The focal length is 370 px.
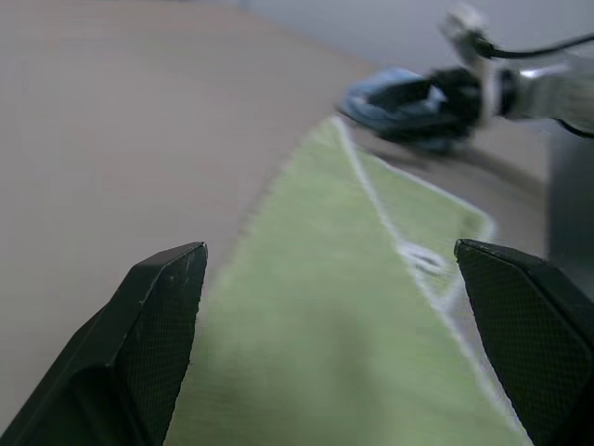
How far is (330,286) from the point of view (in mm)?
216

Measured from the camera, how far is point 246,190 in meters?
0.28

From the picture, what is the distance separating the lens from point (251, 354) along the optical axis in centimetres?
16.8

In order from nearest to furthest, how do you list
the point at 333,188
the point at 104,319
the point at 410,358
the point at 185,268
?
the point at 104,319, the point at 185,268, the point at 410,358, the point at 333,188

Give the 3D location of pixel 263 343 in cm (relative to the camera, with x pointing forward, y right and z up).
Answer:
(17.4, -1.6, -5.7)

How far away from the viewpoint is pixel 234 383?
0.15 m

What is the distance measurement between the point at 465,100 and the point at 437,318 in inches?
10.55

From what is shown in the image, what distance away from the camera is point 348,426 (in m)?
0.15

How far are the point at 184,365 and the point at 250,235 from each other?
0.510 feet

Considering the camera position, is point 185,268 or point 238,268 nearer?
point 185,268

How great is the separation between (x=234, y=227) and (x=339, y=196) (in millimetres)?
101

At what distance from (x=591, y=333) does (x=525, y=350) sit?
1.5cm

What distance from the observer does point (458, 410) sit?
175 mm

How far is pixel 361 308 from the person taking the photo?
210 mm

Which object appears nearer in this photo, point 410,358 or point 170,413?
point 170,413

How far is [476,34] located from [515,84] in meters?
0.07

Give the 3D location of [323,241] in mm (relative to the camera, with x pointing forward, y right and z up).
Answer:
(247, 18, -11)

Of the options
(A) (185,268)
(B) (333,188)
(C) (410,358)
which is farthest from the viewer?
(B) (333,188)

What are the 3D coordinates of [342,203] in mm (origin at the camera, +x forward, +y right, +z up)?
(293, 37, 17)

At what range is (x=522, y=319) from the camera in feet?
0.24

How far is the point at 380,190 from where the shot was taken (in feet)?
1.08

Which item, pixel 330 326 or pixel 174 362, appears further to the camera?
pixel 330 326

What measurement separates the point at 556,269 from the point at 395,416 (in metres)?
0.12
